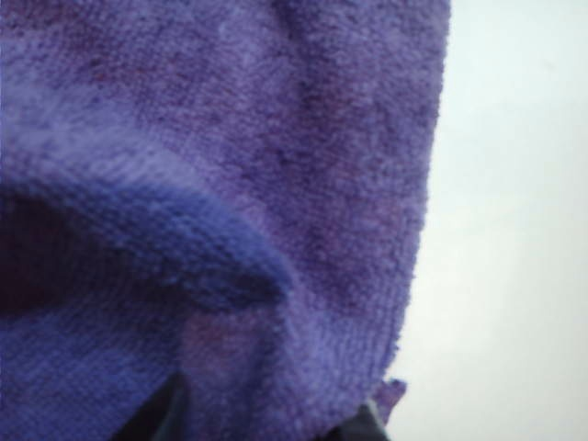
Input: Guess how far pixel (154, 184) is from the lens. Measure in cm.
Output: Its depth is about 8.2 cm.
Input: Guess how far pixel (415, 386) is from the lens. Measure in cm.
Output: Its depth is about 11.5 cm.
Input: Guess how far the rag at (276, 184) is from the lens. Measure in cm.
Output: Its depth is about 10.6 cm.
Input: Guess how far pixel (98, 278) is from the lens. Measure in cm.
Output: Its depth is about 9.0 cm.
